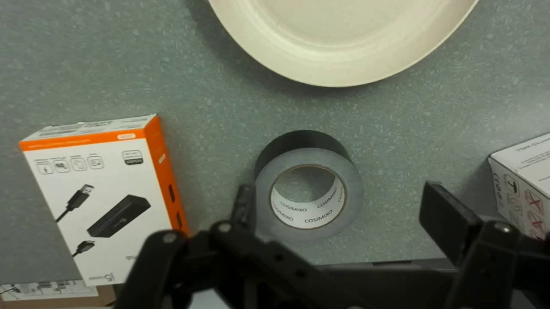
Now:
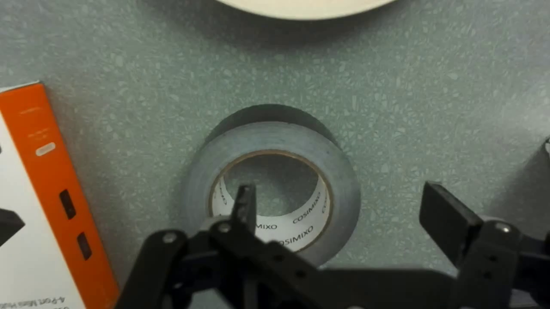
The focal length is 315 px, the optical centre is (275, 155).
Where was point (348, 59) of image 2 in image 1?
[358, 102]
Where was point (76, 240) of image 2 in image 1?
[176, 216]
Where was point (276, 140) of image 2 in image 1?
[314, 159]
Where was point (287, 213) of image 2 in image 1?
[312, 201]
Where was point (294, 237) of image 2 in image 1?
[319, 217]
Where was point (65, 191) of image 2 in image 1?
[170, 185]
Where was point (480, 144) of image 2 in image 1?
[445, 157]
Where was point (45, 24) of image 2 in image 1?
[162, 78]
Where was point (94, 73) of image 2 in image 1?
[192, 109]
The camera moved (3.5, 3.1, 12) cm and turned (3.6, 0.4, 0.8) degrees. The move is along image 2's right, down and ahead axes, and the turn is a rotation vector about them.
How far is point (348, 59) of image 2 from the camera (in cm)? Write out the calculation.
Same point in image 1: (358, 102)
Lens distortion: small
With the camera's turn undone = (358, 102) rotated by (-3.6, -0.4, -0.8) degrees = (354, 121)
Shift in y = 121 − 59 = 62 px
Pixels from centre = 121 − 155 = -34 px
Depth = (focal length × move down − pixels from centre × move ahead) ÷ shift = (315 × 3.1 − (-34) × 12) ÷ 62 = (976.5 − (-408)) ÷ 62 = 1384.5 ÷ 62 = 22.3 cm
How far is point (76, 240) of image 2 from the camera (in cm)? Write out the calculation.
Same point in image 1: (176, 216)
Lens distortion: small
With the camera's turn undone = (176, 216) rotated by (-3.6, -0.4, -0.8) degrees = (173, 238)
Shift in x = 173 − 76 = 97 px
Pixels from centre = 173 − 275 = -102 px
Depth = (focal length × move right − pixels from centre × move ahead) ÷ shift = (315 × 3.5 − (-102) × 12) ÷ 97 = (1102.5 − (-1224)) ÷ 97 = 2326.5 ÷ 97 = 24.0 cm
